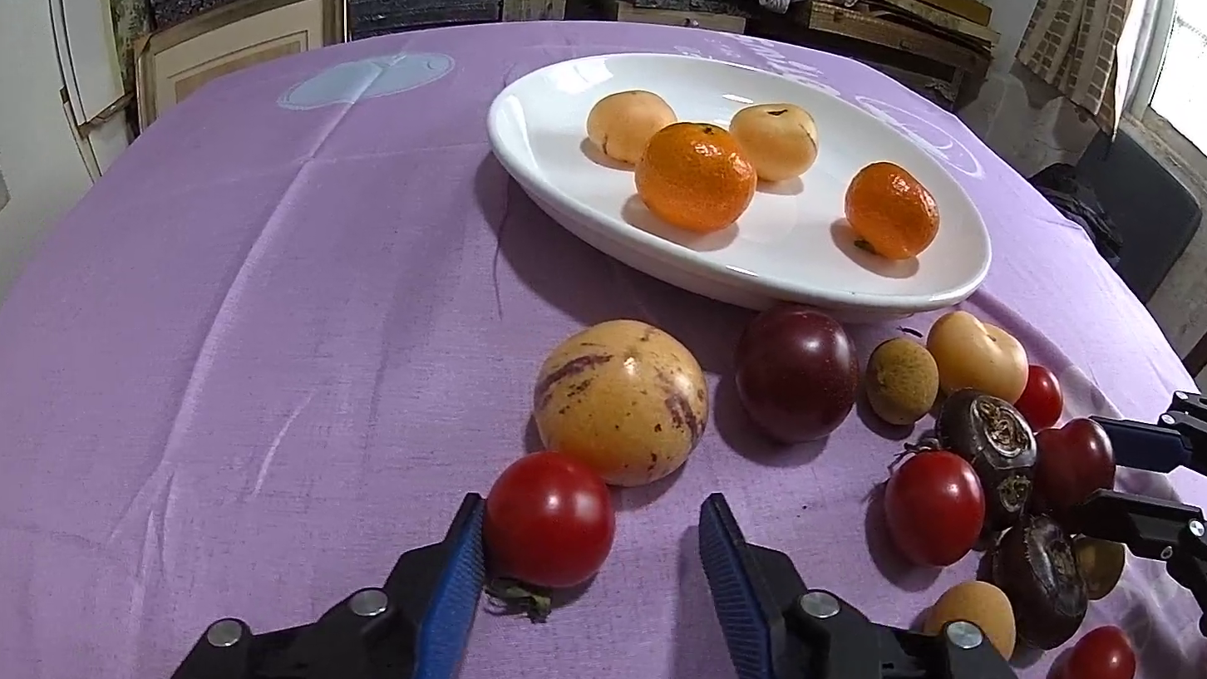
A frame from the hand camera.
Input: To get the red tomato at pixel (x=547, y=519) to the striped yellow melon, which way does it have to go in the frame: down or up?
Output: Up.
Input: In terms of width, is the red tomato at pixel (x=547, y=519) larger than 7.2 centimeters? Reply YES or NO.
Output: NO.
